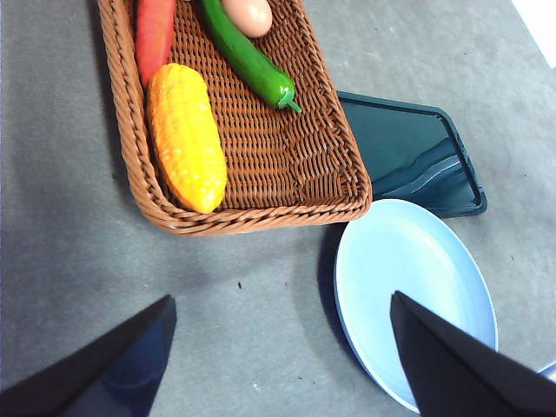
The green pepper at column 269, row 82 - right of the hand or not? Return a boolean.

false

The brown woven wicker basket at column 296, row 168 - right of the hand or not? Return a boolean.

true

The corn - right of the hand or not? Return a boolean.

false

Along the tool's pointing axis, how far past the tip is the brown woven wicker basket, in inches?

10.3

Advance the TCP 2.9 inches along its approach direction: would it remain short of the corn? Return a boolean.

true

What forward advance puts the fingertips level with the green pepper, in inches?

11.0

